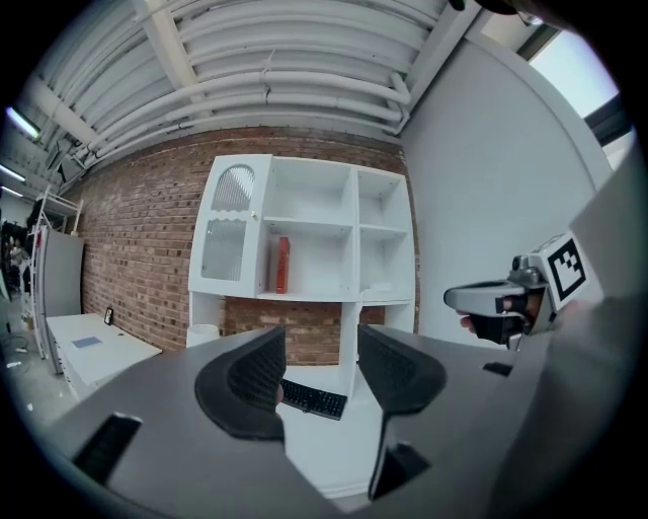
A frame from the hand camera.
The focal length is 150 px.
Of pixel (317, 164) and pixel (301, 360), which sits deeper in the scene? Pixel (301, 360).
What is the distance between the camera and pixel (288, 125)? 1.014 metres.
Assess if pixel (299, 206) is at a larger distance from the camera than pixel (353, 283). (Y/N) Y.
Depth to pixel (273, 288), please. 0.784 metres.
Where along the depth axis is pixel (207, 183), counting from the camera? 0.559 metres.
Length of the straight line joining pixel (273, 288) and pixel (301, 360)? 0.480 metres.
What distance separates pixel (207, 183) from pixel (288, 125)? 0.918 metres.
